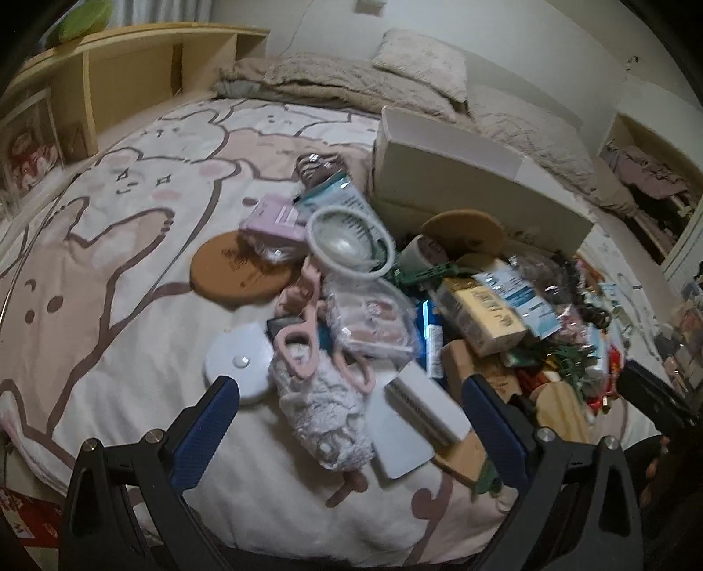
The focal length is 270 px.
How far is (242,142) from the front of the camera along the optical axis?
0.439m

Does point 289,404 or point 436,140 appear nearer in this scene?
point 289,404

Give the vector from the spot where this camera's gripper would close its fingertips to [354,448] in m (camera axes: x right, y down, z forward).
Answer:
(0.003, 0.042, -0.003)

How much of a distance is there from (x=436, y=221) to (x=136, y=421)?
0.297 metres

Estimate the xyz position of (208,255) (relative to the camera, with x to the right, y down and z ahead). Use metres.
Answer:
(-0.128, -0.042, 0.221)

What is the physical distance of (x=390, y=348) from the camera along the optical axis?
0.184 metres

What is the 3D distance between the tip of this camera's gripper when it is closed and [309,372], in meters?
0.020

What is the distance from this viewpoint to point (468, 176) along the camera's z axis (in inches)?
9.32

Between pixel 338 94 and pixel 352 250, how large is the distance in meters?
0.761

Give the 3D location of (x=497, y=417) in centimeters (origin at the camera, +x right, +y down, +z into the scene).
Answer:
(5.2, 4.1, 7.7)

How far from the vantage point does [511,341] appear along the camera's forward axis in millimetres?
190

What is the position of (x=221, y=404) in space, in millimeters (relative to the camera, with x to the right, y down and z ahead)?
(-49, 40, 91)

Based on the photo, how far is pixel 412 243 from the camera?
0.808ft

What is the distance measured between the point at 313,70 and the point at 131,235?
793 mm

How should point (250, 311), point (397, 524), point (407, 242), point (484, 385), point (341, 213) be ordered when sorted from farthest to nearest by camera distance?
point (407, 242), point (341, 213), point (250, 311), point (397, 524), point (484, 385)

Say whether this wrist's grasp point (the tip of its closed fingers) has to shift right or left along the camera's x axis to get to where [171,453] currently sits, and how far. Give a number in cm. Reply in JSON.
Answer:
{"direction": "left", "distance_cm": 5.2}

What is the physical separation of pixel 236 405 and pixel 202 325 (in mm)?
103

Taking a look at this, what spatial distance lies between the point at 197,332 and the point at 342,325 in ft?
0.357

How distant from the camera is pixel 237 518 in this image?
0.114 meters

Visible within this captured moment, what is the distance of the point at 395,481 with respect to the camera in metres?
0.149

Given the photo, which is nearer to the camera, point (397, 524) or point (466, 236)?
point (397, 524)

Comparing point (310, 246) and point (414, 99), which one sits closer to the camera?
point (310, 246)

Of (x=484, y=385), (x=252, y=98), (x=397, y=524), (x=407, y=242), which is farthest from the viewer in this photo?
(x=252, y=98)

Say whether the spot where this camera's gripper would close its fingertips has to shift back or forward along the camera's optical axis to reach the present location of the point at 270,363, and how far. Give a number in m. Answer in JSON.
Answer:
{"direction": "forward", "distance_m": 0.022}

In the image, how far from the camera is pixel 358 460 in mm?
127

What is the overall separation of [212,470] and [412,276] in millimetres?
223

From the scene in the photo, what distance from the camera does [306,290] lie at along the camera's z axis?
0.624 feet
